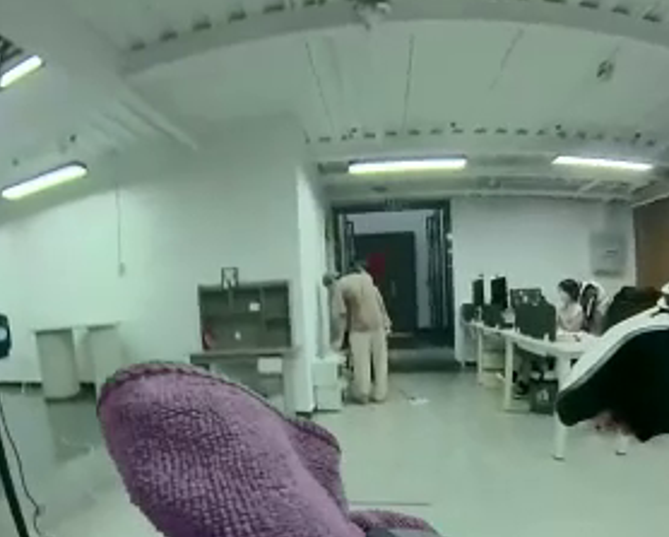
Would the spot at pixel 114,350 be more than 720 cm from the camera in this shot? no
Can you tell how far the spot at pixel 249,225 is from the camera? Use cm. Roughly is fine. 340 cm
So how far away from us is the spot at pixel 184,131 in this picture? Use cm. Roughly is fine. 316 cm
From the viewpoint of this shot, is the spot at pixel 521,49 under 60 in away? no
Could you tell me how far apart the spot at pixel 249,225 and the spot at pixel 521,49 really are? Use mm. 2669 mm
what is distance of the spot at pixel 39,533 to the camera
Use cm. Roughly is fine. 118 cm
